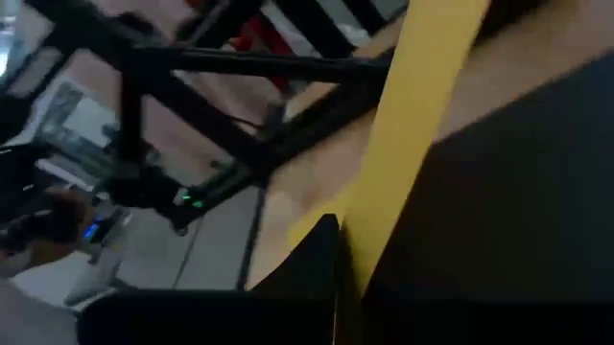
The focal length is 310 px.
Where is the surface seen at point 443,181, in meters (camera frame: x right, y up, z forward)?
(0.107, -0.006, 0.244)

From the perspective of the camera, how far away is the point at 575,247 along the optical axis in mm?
162

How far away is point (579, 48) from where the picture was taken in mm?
226

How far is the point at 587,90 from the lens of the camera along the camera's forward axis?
0.668 feet

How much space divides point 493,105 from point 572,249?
13.1 centimetres

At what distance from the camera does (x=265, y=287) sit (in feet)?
0.20

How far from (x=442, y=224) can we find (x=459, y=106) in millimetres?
118

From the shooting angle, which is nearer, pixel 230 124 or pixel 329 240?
pixel 329 240

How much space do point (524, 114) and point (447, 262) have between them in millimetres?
124

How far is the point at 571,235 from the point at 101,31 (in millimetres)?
481

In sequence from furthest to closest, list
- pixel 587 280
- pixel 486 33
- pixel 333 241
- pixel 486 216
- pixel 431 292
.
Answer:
pixel 486 33, pixel 486 216, pixel 587 280, pixel 333 241, pixel 431 292

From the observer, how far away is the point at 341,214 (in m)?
0.31

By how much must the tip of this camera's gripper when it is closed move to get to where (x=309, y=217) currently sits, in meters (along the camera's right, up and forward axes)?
(-0.009, -0.029, 0.232)

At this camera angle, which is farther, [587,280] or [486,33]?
[486,33]

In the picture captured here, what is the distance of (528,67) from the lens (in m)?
0.25

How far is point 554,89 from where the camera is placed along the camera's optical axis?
22.1 cm

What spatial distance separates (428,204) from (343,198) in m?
0.09

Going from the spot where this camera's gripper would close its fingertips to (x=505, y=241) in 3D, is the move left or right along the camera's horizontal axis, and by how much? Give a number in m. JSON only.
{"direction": "right", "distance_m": 0.110}

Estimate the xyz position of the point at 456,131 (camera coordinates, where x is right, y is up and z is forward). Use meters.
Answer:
(0.127, 0.036, 0.265)

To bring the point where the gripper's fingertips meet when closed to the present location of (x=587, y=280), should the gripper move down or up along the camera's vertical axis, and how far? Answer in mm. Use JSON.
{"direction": "down", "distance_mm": 34}

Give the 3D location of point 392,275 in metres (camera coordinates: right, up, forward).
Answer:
(0.017, -0.021, 0.063)

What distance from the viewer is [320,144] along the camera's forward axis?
0.42 m

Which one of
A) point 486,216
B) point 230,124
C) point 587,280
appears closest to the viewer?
point 587,280

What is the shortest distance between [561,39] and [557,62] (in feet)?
0.09

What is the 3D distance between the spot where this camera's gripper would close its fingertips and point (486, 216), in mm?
145

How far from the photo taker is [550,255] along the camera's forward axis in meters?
0.17

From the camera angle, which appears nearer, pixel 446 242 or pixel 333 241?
pixel 333 241
